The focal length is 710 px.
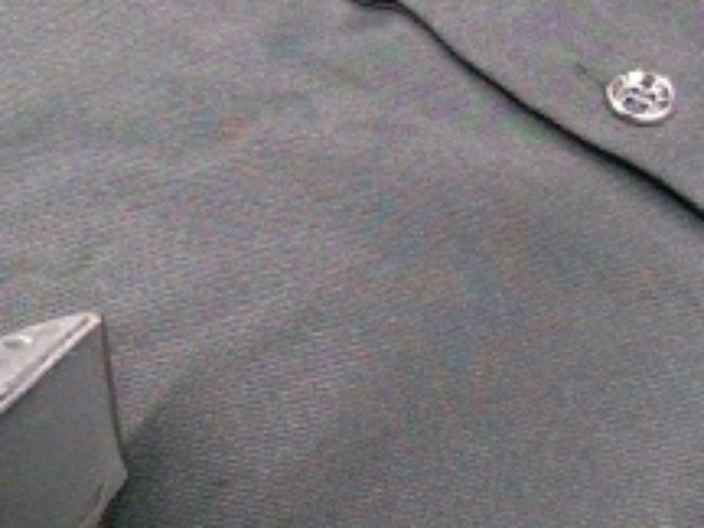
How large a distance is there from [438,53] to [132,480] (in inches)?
3.40

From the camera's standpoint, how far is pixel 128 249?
11.2cm

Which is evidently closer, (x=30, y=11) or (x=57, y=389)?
(x=57, y=389)

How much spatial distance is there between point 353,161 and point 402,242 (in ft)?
0.057

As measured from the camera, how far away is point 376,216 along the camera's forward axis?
111 millimetres

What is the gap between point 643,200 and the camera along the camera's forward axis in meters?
0.110

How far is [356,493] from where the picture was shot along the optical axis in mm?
91

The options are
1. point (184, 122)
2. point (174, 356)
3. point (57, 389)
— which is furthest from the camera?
point (184, 122)

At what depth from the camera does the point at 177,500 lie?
86mm

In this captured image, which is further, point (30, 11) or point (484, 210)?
point (30, 11)

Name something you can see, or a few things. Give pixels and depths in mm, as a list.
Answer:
- cloth [360, 278]: 106 mm
- buttons [643, 96]: 119 mm

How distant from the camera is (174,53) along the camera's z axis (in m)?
0.131

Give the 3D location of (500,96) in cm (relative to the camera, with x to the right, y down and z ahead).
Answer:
(2.6, -2.9, 12.2)

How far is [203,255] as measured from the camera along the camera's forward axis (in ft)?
0.361

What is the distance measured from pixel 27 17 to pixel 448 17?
0.078 m

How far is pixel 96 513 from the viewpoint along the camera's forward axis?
0.255ft

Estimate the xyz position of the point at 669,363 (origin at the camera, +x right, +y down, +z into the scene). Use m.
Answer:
(0.045, 0.014, 0.097)

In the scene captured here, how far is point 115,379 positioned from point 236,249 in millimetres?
26
